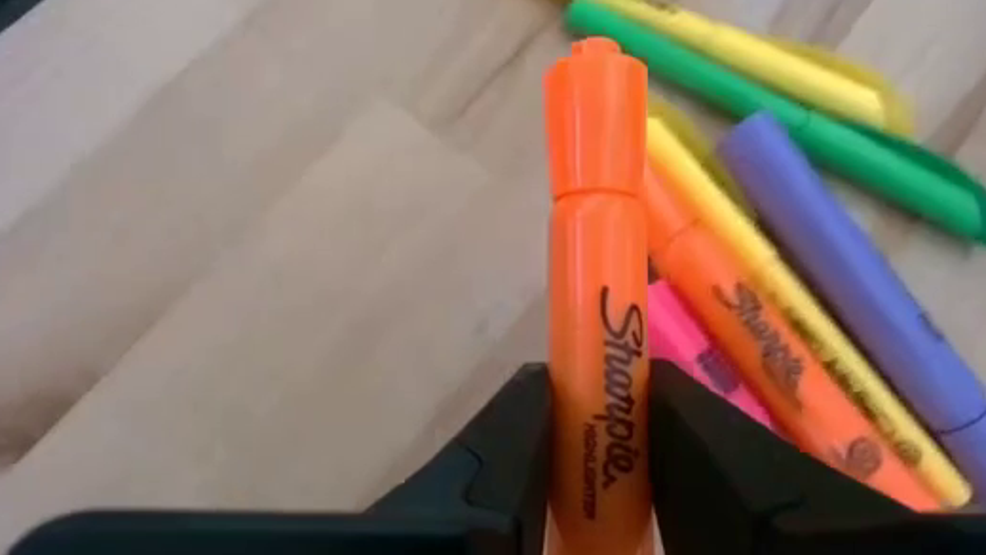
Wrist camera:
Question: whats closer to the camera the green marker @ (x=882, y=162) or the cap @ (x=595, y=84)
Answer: The cap

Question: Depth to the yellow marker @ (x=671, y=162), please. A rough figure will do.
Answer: Roughly 16 cm

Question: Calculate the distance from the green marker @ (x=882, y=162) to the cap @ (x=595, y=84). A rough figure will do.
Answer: Roughly 11 cm

